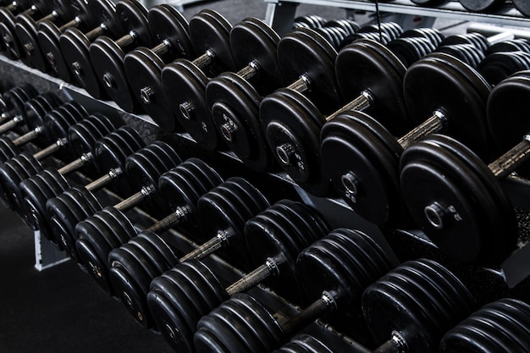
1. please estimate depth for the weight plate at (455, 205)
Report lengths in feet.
5.1 ft
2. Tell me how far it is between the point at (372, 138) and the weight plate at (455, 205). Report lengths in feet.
0.6 ft
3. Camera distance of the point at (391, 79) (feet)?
5.9 ft
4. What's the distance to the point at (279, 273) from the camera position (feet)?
6.7 ft
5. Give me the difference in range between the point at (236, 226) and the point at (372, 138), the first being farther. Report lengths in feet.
1.4 ft
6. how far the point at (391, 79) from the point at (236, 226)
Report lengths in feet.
1.7 ft
